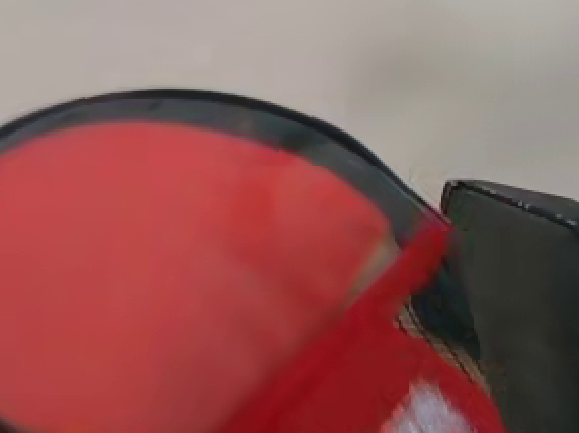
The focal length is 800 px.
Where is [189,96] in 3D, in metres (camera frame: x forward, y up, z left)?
(0.332, 0.050, 0.042)

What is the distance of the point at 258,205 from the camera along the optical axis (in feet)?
0.935

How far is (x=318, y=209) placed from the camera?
0.938 ft

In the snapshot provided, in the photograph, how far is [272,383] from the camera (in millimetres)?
222

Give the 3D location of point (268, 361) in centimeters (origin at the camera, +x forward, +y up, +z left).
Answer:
(23.3, -4.1, 0.7)

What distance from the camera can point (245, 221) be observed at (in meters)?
0.279

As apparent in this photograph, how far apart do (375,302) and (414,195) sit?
67mm

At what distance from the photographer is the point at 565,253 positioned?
3.25 inches

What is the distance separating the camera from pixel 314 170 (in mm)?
301

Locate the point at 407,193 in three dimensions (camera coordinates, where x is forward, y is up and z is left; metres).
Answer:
(0.297, 0.009, -0.041)

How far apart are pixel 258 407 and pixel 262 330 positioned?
0.033 metres

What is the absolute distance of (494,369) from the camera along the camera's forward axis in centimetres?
9.8

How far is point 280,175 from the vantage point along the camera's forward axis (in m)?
0.298

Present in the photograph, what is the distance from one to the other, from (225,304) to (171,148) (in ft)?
0.260

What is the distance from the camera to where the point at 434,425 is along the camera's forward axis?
0.215 meters
